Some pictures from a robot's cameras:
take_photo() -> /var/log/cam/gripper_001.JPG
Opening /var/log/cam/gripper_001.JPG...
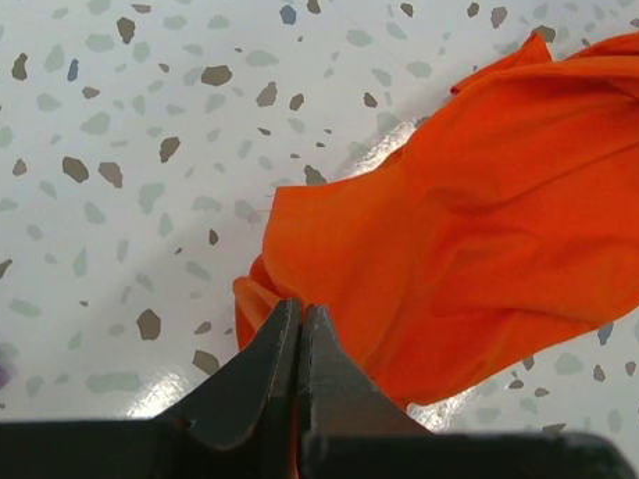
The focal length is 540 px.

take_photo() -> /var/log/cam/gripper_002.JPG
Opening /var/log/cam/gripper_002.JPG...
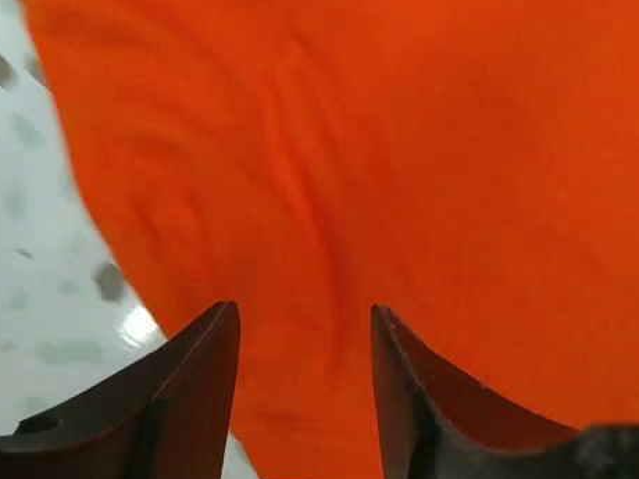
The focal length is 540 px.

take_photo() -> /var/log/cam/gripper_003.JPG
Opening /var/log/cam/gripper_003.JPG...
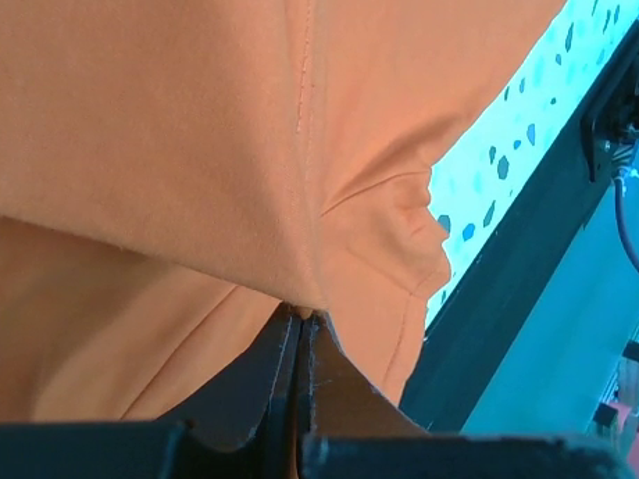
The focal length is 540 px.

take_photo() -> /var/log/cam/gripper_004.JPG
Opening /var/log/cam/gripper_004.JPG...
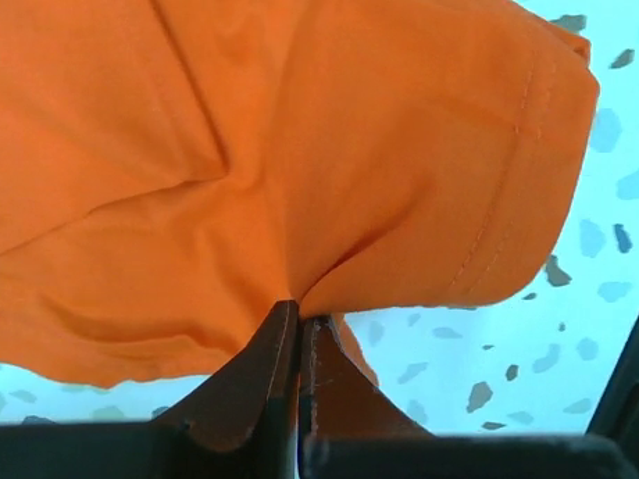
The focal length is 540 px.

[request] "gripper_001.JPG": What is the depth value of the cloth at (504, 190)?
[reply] 34.2 cm
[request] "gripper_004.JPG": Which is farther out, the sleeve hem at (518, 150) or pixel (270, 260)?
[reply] Pixel (270, 260)
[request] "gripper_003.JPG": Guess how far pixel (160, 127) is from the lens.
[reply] 11.5 cm
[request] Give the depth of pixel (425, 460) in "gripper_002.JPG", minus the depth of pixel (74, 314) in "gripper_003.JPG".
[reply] -9.1 cm
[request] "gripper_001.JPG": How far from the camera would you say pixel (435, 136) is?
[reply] 33.8 cm
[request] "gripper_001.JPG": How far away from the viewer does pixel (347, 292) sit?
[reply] 30.0 cm
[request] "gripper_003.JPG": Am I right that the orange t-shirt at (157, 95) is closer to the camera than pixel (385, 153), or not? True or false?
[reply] True
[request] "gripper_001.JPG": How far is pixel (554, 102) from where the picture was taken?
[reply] 36.4 cm
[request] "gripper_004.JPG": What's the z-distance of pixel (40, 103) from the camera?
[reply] 23.3 cm
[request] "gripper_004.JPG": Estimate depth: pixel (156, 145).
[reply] 23.5 cm
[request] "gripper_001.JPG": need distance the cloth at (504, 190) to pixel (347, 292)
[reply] 12.6 cm
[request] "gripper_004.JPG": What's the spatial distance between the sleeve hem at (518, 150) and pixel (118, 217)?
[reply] 18.1 cm
